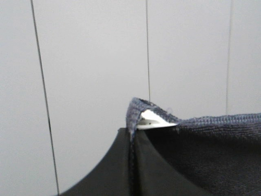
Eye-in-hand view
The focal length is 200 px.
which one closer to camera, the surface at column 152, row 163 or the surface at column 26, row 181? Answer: The surface at column 152, row 163
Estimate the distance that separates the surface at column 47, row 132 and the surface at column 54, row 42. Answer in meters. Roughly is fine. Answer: 0.33 m
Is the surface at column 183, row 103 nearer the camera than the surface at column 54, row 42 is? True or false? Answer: False
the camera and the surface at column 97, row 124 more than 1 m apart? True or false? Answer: False
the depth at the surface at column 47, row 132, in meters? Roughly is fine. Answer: 0.75 m
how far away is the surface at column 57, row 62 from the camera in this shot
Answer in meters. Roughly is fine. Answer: 0.72 m
